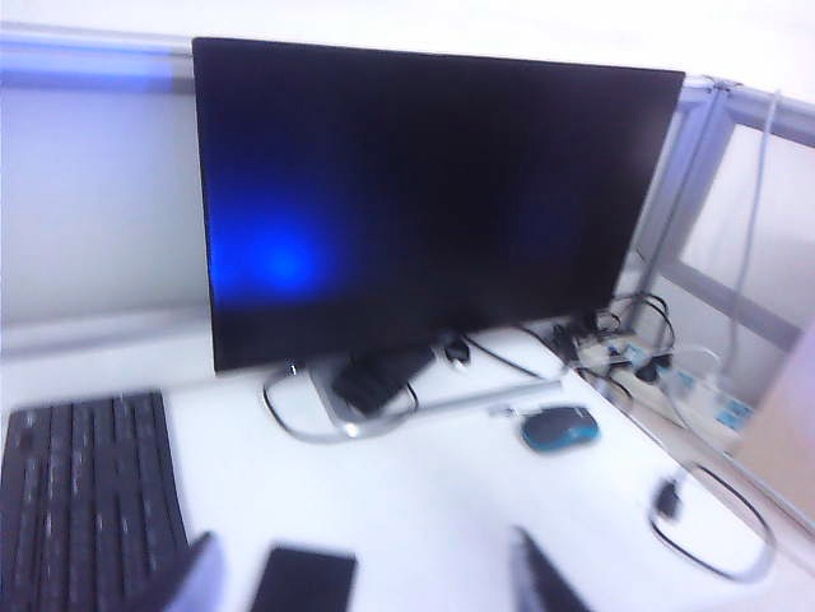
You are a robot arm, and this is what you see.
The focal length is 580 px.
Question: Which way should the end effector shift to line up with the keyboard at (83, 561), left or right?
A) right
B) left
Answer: B) left

